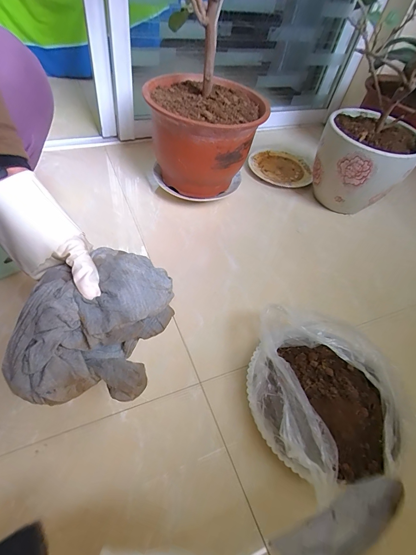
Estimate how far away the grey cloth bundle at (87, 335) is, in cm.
31.1
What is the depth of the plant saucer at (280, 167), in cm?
98.8
